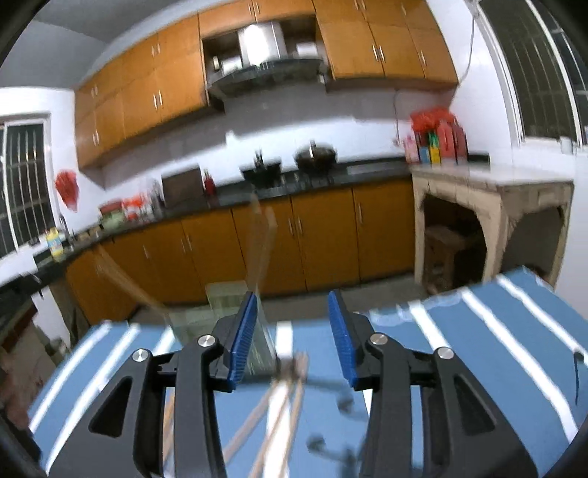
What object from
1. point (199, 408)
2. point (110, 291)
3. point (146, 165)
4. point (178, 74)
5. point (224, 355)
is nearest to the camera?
point (199, 408)

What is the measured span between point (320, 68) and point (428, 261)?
1557mm

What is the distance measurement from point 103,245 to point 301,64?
205.6 cm

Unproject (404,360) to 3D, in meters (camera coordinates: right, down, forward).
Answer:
(0.038, 0.041, 0.063)

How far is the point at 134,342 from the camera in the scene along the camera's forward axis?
415mm

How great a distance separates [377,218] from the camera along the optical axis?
4.638 ft

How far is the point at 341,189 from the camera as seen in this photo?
4.462ft

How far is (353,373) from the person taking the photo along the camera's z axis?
6.4cm

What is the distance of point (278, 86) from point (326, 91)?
410 mm

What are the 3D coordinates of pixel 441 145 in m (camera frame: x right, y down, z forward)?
(1.183, -0.747, 1.450)

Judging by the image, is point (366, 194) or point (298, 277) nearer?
point (366, 194)

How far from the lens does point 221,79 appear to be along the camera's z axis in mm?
1255

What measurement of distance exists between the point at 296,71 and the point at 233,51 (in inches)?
29.40

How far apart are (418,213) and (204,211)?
1391 mm

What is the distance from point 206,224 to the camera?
145.0 cm

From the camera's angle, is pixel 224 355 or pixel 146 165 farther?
pixel 146 165

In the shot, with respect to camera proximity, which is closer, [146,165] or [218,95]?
[218,95]

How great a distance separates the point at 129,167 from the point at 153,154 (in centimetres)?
36.3

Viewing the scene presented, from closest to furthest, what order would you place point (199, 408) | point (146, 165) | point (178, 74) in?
1. point (199, 408)
2. point (178, 74)
3. point (146, 165)

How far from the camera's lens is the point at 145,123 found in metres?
1.400

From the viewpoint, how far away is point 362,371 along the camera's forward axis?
6.4 cm

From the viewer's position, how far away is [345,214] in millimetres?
1412

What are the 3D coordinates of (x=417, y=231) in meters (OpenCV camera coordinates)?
(0.812, -0.049, 1.347)
